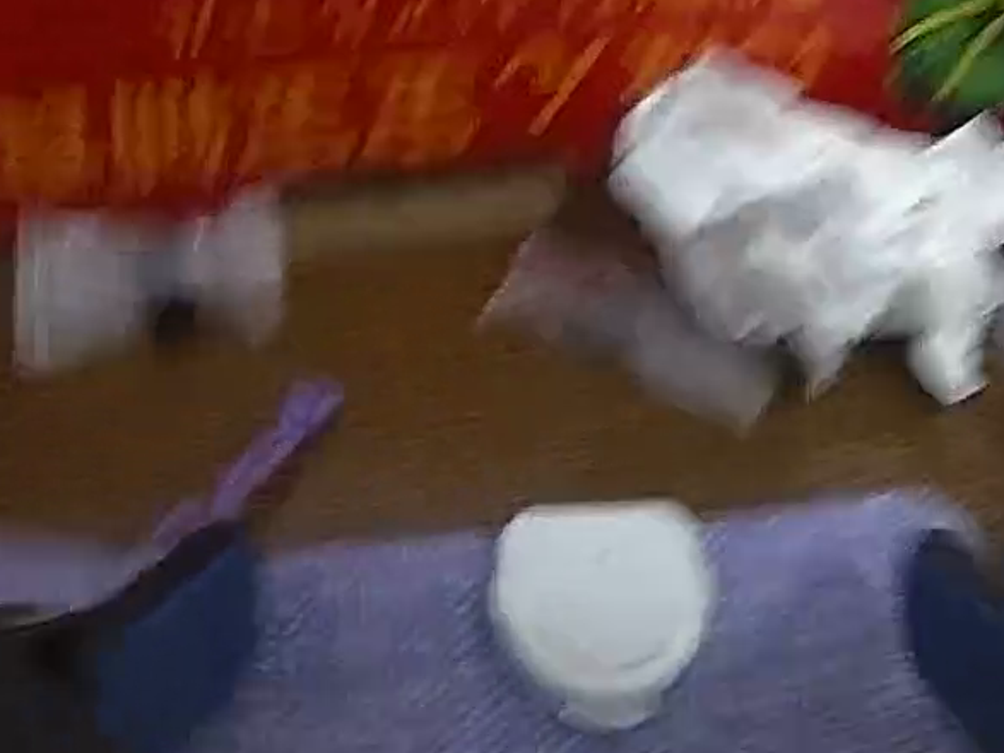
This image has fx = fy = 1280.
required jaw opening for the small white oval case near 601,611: 0.028 m.
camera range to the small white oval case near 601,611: 0.155 m.
